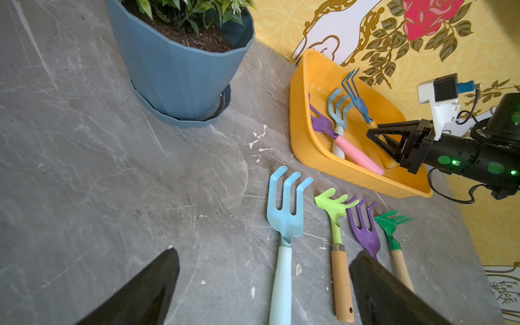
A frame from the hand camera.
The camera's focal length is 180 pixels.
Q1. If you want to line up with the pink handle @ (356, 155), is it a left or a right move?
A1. Relative to my fingers, the pink handle @ (356, 155) is on my right.

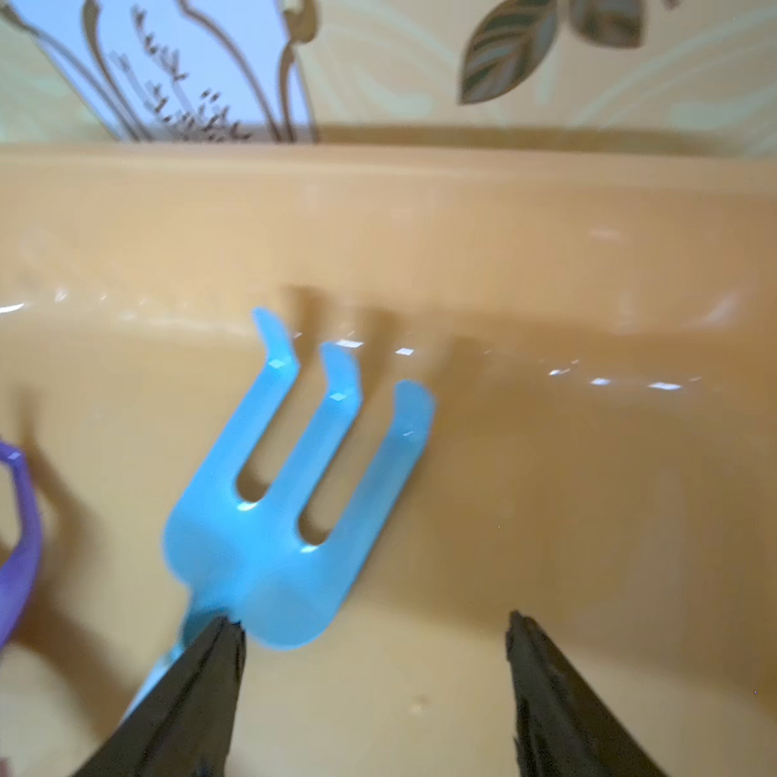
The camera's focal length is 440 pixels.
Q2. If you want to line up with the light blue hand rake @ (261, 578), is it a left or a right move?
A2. Relative to my fingers, the light blue hand rake @ (261, 578) is on my left.

